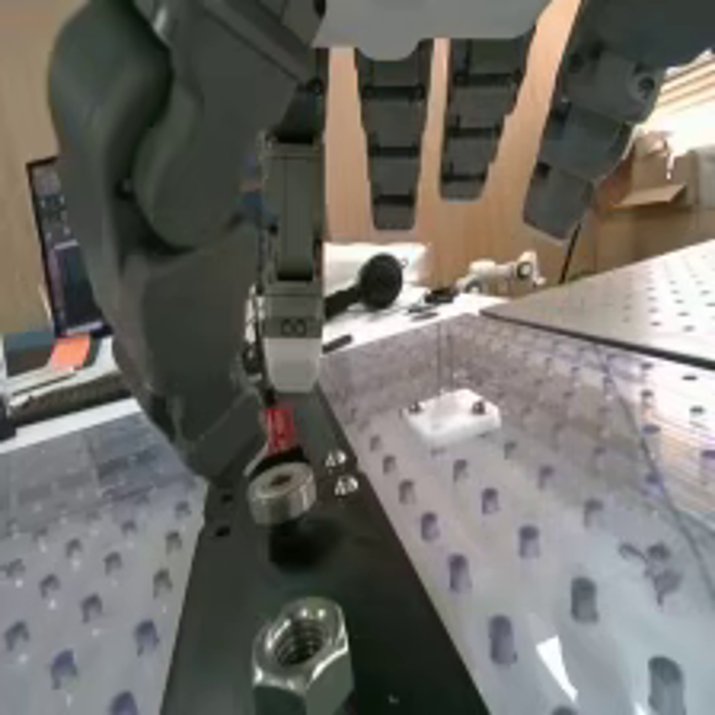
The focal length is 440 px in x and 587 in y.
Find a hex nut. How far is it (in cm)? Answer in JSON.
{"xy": [304, 675], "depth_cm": 7.8}
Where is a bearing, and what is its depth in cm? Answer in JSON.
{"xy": [282, 499], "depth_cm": 14.2}
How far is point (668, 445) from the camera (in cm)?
16.5
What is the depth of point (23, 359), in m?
2.102
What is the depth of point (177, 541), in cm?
18.4
